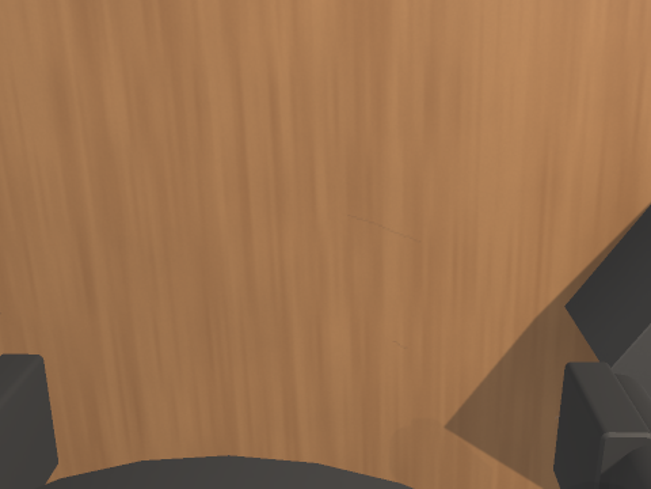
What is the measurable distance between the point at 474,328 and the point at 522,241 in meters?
0.032

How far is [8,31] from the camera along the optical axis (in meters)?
0.212

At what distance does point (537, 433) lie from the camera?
0.247 m

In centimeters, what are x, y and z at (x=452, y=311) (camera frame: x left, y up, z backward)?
(-4.0, -2.1, -23.4)

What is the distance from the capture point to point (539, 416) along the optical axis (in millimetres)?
245

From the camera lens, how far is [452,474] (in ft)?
0.831

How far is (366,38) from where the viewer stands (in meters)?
0.209

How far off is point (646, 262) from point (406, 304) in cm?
7.1

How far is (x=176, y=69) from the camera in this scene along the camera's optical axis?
21.4 centimetres

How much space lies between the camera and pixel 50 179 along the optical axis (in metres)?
0.226

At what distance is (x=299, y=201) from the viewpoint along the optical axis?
225 mm

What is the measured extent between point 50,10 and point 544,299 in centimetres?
16.6

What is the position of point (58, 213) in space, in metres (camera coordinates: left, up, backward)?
(0.080, 0.009, -0.229)

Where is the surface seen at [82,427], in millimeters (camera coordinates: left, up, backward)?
(80, -60, -253)

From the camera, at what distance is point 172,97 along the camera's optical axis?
0.216 meters
